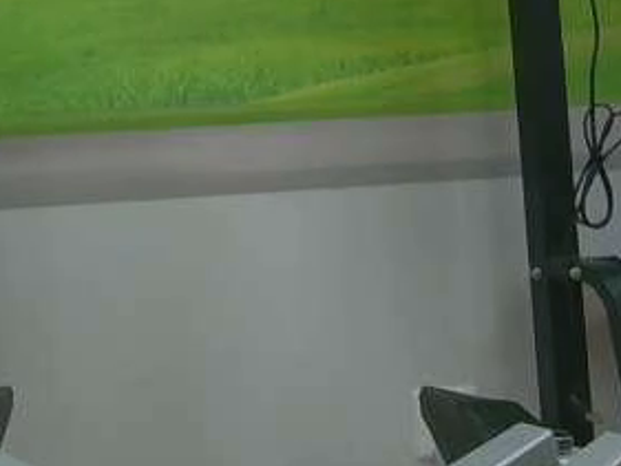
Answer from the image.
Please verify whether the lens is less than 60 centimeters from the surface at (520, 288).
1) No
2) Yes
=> 1)
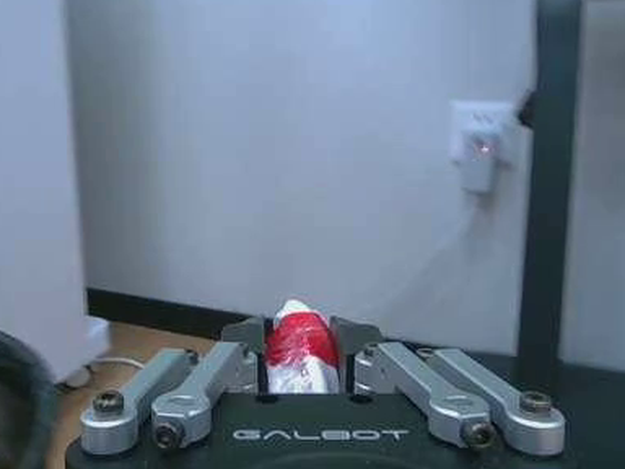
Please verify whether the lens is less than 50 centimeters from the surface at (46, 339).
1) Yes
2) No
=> 2)
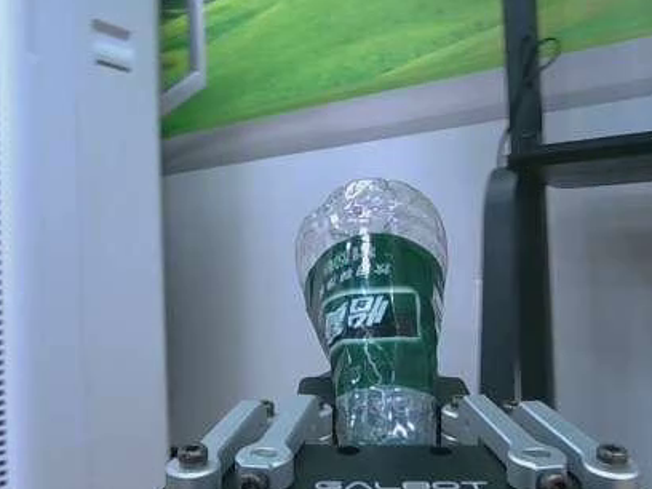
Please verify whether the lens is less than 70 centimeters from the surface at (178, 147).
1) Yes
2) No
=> 2)
